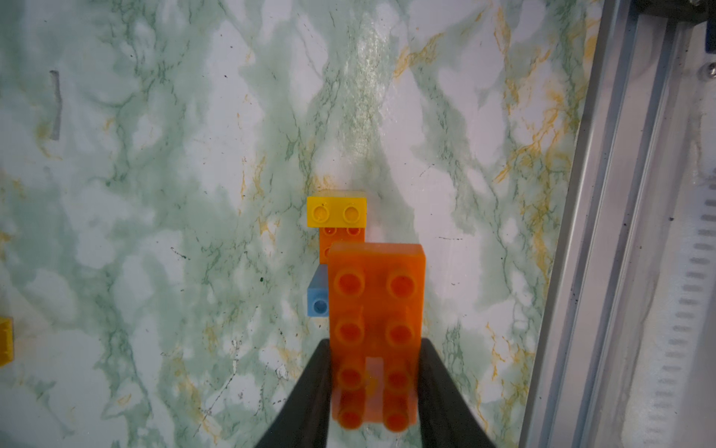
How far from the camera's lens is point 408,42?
0.167 m

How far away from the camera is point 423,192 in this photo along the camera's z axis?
0.181 m

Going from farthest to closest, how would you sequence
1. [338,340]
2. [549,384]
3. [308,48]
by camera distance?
[549,384], [308,48], [338,340]

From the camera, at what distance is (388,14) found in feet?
0.539

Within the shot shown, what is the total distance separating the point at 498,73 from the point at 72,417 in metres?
0.390

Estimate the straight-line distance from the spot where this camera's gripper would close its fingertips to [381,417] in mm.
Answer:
21

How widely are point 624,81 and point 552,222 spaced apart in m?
0.106

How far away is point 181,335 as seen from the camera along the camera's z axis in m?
0.185

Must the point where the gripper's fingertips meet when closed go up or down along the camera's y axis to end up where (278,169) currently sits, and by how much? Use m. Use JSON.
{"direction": "up", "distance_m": 0.077}

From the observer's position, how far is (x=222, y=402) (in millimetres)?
194

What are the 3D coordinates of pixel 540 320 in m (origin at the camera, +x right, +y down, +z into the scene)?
(0.136, 0.083, 0.201)

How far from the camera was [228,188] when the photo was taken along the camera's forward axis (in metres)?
0.173

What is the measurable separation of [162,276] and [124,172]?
71 millimetres

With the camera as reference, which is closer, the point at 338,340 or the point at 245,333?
the point at 338,340

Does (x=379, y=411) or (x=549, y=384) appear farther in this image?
(x=549, y=384)

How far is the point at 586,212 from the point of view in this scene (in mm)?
190

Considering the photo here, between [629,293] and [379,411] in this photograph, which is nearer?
[379,411]

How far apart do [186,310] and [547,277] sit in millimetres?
274

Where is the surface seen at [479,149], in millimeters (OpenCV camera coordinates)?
(78, -41, 179)

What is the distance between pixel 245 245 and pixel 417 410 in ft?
0.478

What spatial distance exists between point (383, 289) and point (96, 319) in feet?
0.752

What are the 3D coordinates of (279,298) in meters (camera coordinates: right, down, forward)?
(-0.067, 0.061, 0.186)

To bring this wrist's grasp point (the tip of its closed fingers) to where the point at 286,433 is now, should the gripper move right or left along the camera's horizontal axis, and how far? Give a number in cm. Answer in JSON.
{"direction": "left", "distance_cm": 1.9}

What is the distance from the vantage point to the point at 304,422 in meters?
0.060

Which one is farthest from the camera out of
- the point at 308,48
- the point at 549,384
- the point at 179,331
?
the point at 549,384

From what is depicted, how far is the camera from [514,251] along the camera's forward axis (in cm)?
19.2

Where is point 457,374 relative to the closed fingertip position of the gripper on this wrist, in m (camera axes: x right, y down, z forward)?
(0.071, 0.074, 0.107)
